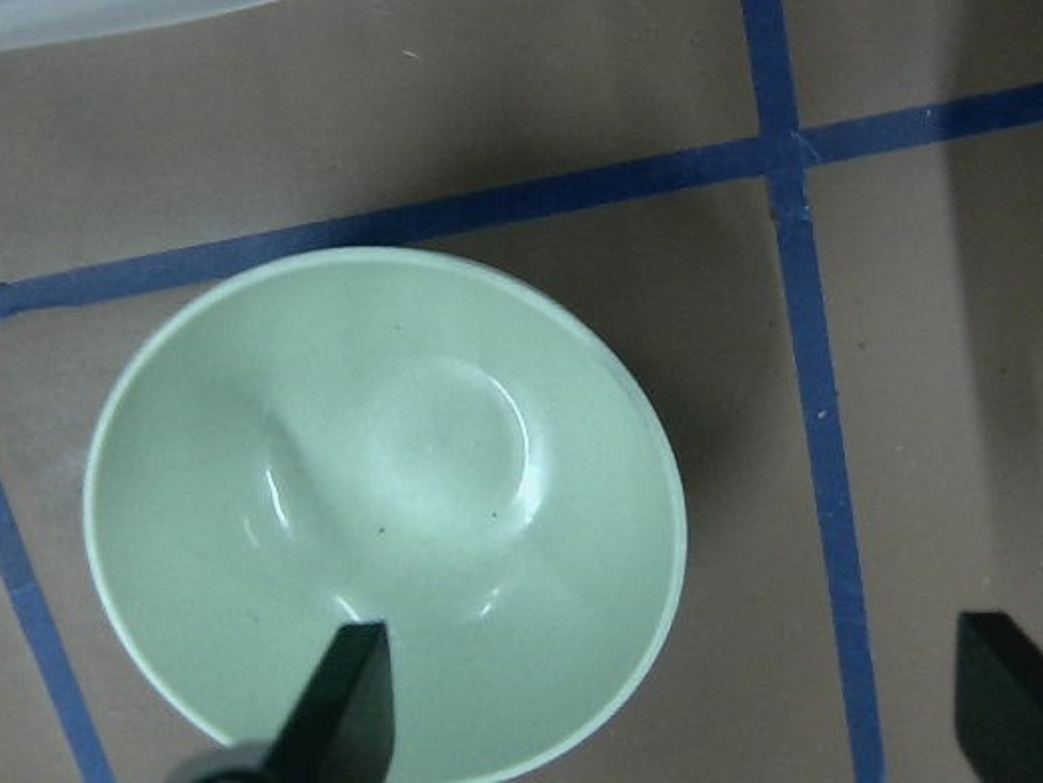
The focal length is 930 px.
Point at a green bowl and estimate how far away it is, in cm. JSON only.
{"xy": [365, 433], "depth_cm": 25.7}
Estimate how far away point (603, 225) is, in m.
0.25
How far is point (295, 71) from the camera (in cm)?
23.7
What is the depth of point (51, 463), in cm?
26.5
